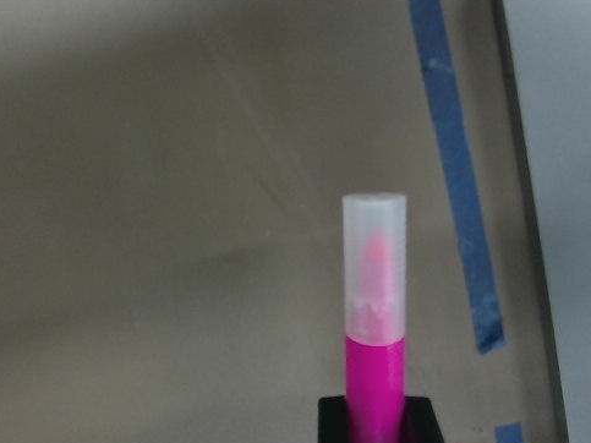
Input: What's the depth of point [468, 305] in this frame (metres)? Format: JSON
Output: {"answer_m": 0.196}
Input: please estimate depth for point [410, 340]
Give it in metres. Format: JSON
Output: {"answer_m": 0.199}
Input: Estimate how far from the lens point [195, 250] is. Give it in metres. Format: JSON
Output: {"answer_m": 0.193}
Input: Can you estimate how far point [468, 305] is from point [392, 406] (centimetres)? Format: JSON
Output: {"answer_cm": 6.6}
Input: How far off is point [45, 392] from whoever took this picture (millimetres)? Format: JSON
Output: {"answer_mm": 205}
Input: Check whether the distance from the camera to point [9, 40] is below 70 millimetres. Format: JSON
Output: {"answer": false}
